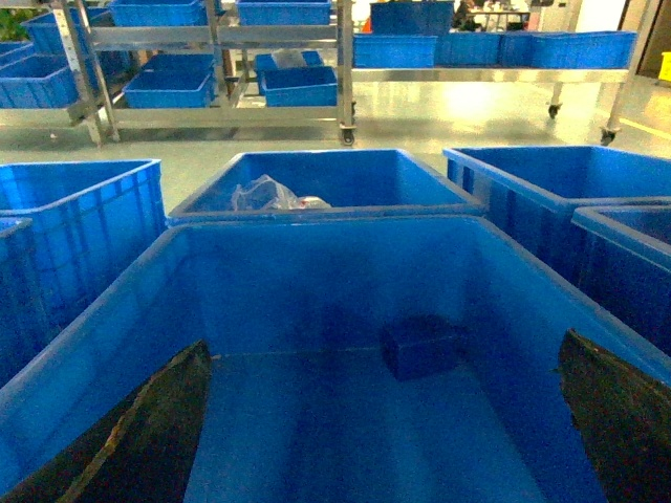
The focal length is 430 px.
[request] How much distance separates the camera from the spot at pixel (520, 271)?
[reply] 33.6 centimetres.
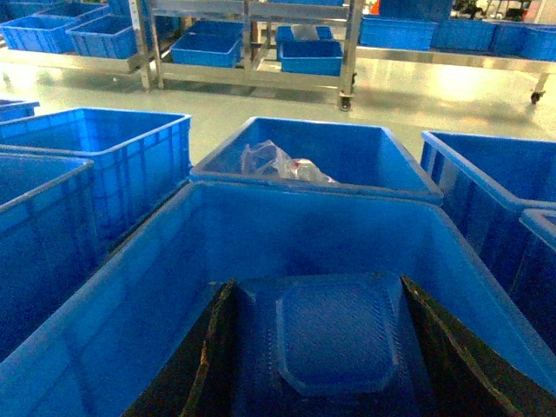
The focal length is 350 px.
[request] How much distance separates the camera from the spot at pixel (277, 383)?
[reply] 7.3 centimetres.
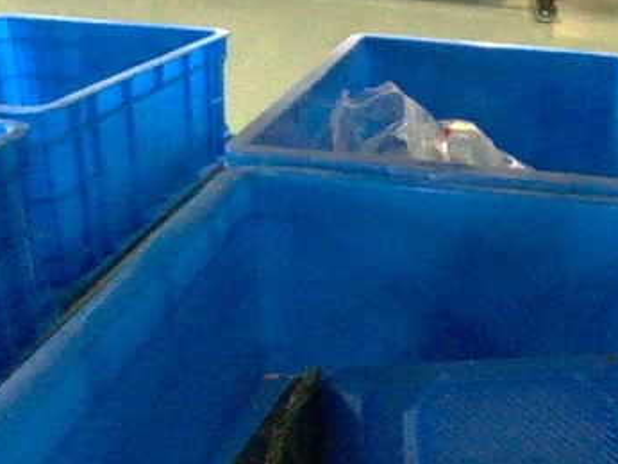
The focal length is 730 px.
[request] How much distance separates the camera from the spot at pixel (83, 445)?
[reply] 29.9 centimetres.
